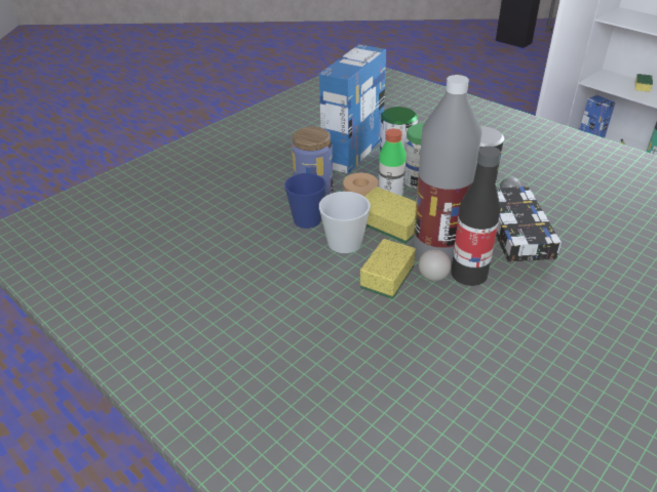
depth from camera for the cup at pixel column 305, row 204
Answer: 1.040 m
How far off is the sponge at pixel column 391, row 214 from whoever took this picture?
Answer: 1.043 m
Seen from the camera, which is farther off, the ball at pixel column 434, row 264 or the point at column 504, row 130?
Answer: The point at column 504, row 130
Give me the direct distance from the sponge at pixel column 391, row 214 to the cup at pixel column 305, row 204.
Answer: 0.153 m
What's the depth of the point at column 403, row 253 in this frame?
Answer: 0.958 m
